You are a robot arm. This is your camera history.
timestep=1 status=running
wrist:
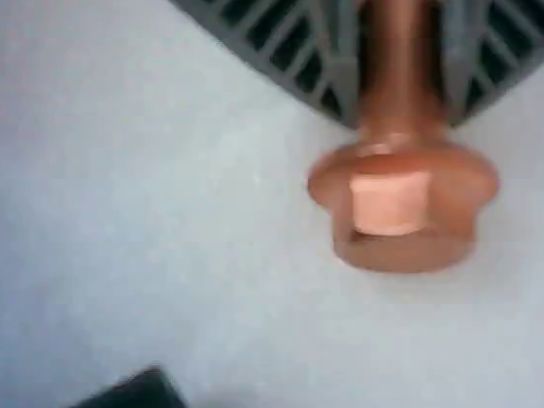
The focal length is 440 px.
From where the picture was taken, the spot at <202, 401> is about fifteen centimetres away.
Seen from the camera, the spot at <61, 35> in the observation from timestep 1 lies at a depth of twelve centimetres.
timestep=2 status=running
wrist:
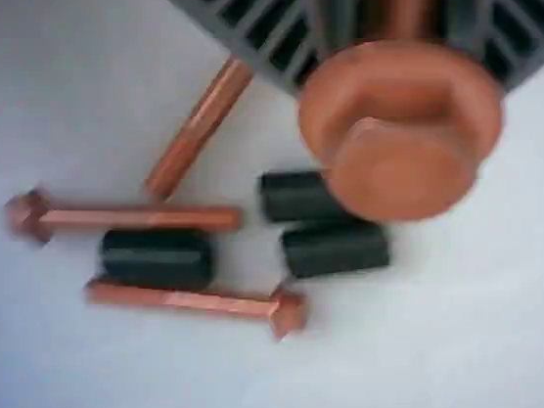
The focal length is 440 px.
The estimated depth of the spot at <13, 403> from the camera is twenty-seven centimetres.
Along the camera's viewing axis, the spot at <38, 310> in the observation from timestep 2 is twenty-eight centimetres out.
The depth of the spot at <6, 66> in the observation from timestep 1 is twelve centimetres.
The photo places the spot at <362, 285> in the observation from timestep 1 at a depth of thirteen centimetres.
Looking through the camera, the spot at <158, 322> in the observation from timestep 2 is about twenty-nine centimetres away.
